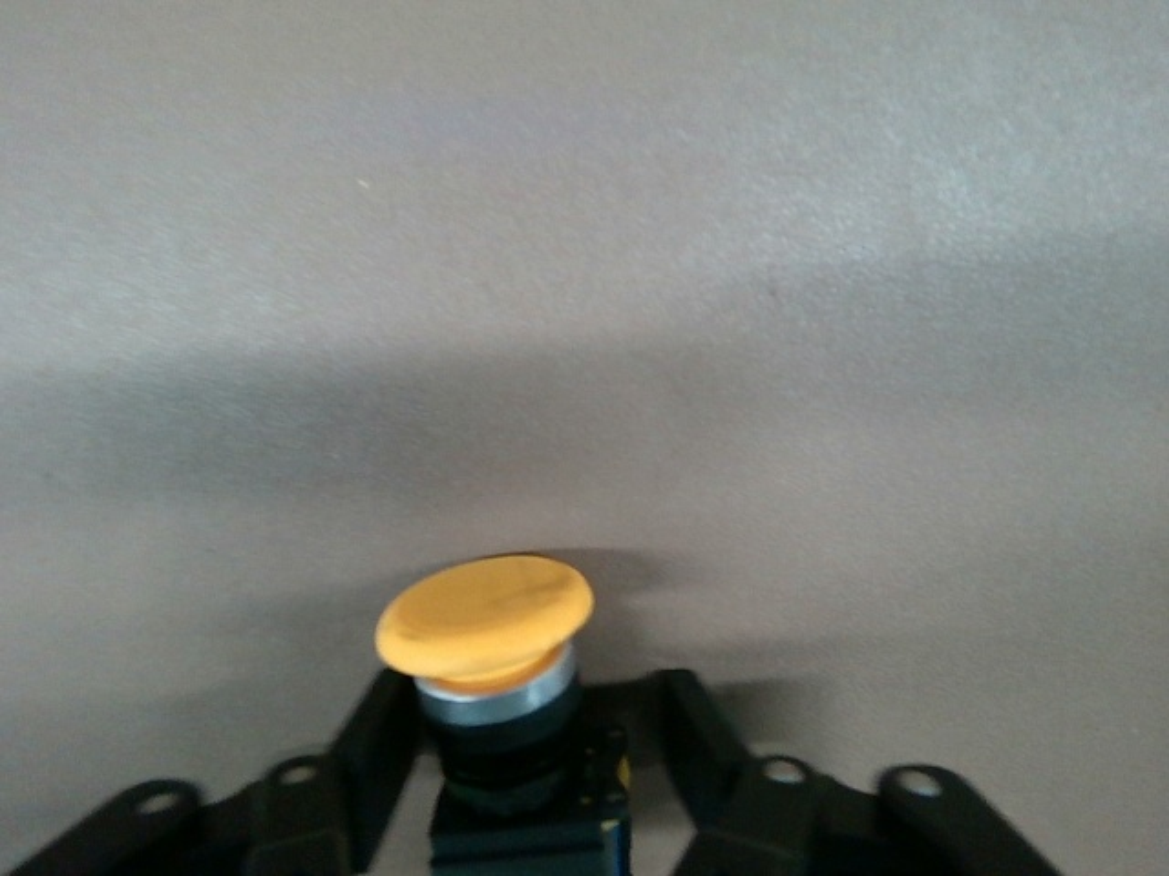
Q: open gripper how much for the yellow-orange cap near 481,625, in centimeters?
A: 3.8
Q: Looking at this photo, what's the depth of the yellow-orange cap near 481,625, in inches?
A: 4.8
